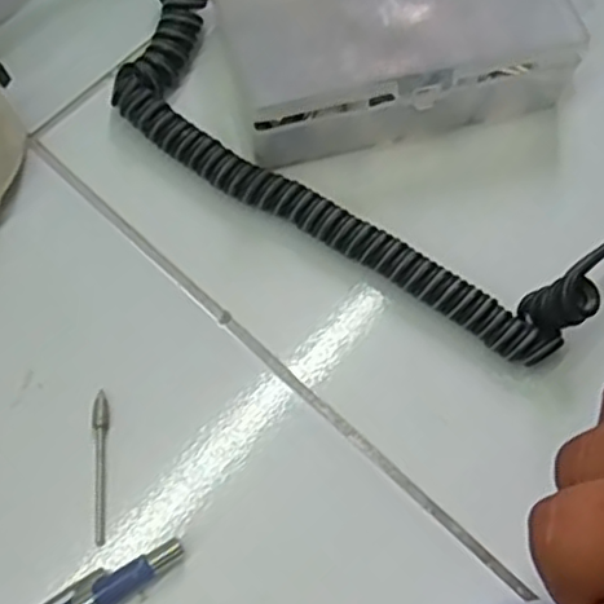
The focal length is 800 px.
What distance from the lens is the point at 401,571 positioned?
0.776 ft

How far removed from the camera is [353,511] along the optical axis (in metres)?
0.244

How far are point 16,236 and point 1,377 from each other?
0.161 ft

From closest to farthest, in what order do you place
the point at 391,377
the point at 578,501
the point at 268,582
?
1. the point at 578,501
2. the point at 268,582
3. the point at 391,377

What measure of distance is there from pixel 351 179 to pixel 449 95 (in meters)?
0.044

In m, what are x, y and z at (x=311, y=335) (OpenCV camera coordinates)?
(0.003, 0.011, 0.264)

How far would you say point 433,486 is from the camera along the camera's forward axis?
24.9 centimetres

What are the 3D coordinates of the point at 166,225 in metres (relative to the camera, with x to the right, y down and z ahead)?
(-0.047, -0.026, 0.278)

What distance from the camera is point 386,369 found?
0.260m

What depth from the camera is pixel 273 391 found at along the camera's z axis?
258 mm

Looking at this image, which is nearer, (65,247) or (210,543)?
(210,543)

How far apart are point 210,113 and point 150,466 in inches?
4.99

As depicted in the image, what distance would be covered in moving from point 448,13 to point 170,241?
121 mm

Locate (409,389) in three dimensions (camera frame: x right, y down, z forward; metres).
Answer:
(0.035, 0.028, 0.258)

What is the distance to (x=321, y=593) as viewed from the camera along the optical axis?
23.2 centimetres

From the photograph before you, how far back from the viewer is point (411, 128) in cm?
28.7

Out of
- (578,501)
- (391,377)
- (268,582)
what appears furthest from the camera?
(391,377)

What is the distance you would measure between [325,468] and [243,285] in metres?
0.067

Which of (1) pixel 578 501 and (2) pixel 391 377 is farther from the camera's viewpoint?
(2) pixel 391 377

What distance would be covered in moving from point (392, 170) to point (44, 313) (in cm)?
12.9

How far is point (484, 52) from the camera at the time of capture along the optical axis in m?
0.265

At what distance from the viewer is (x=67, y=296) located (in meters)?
0.267
